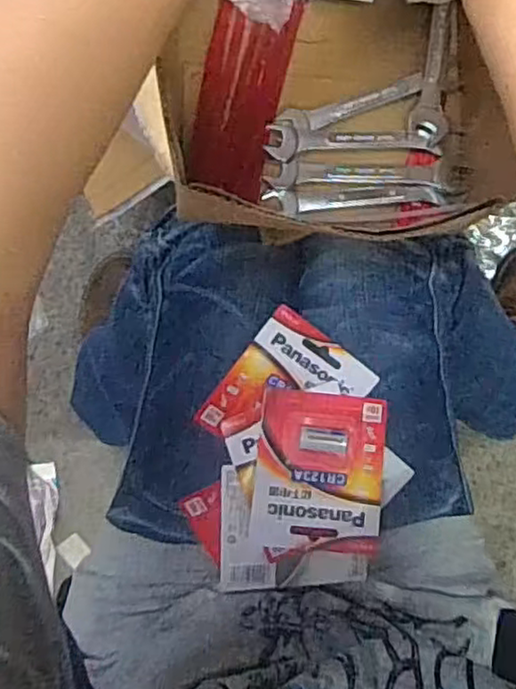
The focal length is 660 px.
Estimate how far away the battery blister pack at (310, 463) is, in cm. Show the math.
Edges: (274, 388), (274, 560)
Physical size parallel to the image plane ≈ 12.4 cm
Size in the image = 560 - 388 = 172 px
Distance = focal length * physical size / size in the image = 660 * 12.4 / 172 = 47.6 cm
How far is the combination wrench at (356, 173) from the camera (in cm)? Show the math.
Edges: (262, 173), (449, 175)
Physical size parallel to the image plane ≈ 12.7 cm
Size in the image = sqrt((449 - 262)^2 + (175 - 173)^2) = 187 px
Distance = focal length * physical size / size in the image = 660 * 12.7 / 187 = 44.8 cm
